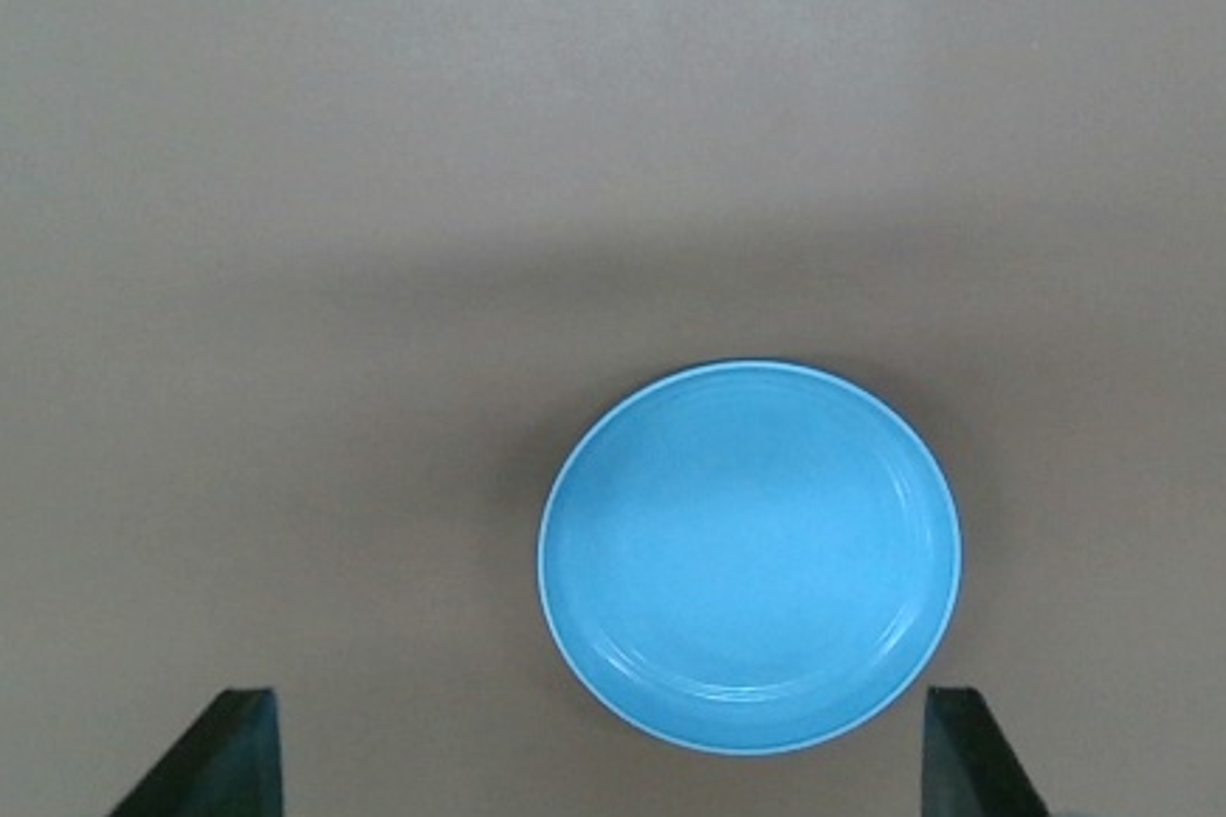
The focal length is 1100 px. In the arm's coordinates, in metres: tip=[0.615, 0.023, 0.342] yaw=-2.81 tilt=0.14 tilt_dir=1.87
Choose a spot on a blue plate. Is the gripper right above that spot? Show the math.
Blue plate: pixel (751, 533)
Spot straight below the gripper: (654, 263)
Gap right in the picture ~ 0.045 m
Gap up in the picture ~ -0.132 m
Picture right, in the arm's axes = (cos(yaw), sin(yaw)) = (cos(-2.81), sin(-2.81)) = (-0.946, -0.326)
Picture up, in the arm's axes = (-sin(yaw), cos(yaw)) = (0.326, -0.946)
Move = gap right * picture right + gap up * picture up = 0.045 * (-0.946, -0.326) + (-0.132) * (0.326, -0.946) = (-0.086, 0.110) m
New position = tip + move = (0.615, 0.023) + (-0.086, 0.110) = (0.529, 0.133) m
Distance to move = sqrt((-0.086)**2 + 0.110**2) = 0.140 m
Lined up (within 0.02 m)? 0.140 >= 0.02, so no
